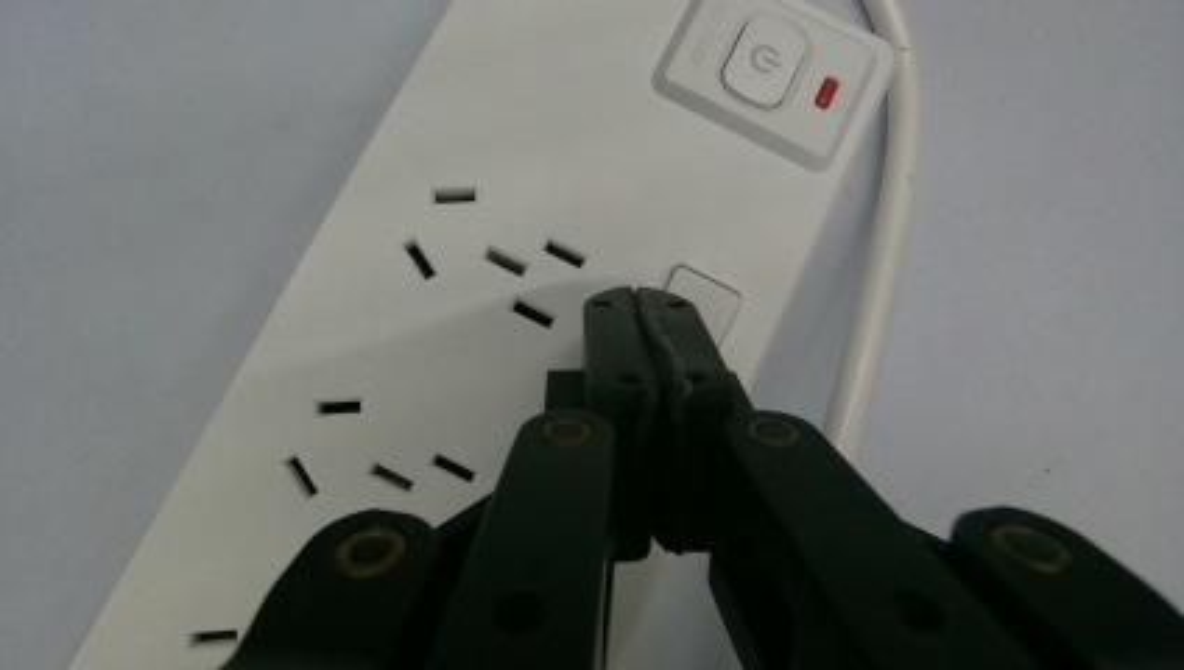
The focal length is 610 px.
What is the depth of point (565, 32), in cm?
11.8
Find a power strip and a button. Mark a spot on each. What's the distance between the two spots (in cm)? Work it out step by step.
Power strip: pixel (615, 143), depth ~ 11.6 cm
Button: pixel (766, 57), depth ~ 11.7 cm
Difference in the image plane ~ 3.4 cm
Depth difference = 11.7 - 11.6 = 0.1 cm
Straight-line distance = sqrt(difference in the image plane**2 + depth difference**2) = sqrt(3.4**2 + 0.1**2) = 3.4 cm
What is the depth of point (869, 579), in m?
0.05
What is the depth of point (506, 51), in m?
0.12
